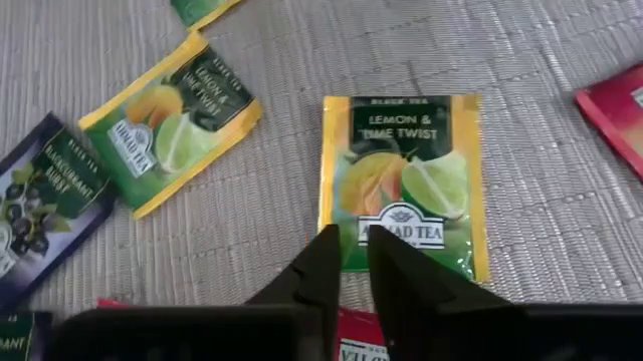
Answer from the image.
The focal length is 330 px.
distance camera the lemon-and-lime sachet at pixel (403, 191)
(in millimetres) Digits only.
125
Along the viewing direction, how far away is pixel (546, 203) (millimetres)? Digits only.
123
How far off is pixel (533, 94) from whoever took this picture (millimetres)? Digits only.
135
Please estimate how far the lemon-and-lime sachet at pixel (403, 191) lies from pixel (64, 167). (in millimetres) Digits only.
158
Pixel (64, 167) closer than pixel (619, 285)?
No.
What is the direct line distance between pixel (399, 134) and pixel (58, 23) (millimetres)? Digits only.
205
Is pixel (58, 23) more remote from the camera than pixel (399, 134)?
Yes.
